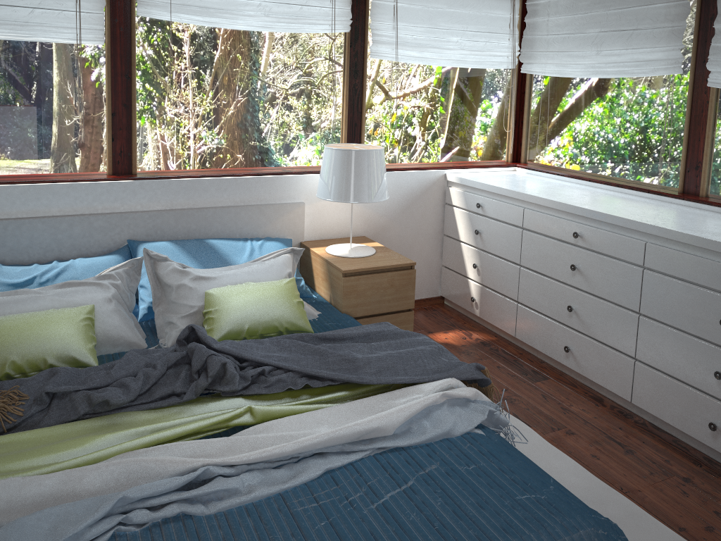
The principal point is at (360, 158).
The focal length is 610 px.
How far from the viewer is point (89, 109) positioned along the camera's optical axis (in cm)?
316

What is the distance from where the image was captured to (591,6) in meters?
3.73

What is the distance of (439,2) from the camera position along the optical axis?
3.99m

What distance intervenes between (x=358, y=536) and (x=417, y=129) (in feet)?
9.17

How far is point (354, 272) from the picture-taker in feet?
10.2

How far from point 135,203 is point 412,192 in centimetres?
168

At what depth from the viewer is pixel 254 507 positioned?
165 cm

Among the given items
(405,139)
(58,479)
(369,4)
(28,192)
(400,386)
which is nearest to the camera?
(58,479)

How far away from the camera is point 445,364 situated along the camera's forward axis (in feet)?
7.42

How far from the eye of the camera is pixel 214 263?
3135mm

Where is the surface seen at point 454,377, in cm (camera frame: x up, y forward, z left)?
(-77, 218, -33)

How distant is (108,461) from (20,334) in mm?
869

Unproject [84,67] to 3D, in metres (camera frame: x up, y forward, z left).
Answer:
(0.46, 3.13, 1.41)

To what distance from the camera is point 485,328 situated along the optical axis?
12.2 feet

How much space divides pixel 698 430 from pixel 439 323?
5.14ft

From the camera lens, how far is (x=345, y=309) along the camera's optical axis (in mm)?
3092

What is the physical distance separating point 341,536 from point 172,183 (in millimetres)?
2121

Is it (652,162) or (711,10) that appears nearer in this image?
(711,10)

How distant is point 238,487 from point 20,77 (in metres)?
2.29

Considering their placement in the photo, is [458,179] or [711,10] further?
[458,179]

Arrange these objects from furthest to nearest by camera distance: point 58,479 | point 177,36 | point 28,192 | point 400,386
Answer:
point 177,36, point 28,192, point 400,386, point 58,479

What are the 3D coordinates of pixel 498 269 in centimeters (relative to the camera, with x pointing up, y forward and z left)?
(-64, 358, -80)

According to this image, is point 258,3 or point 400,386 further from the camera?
point 258,3
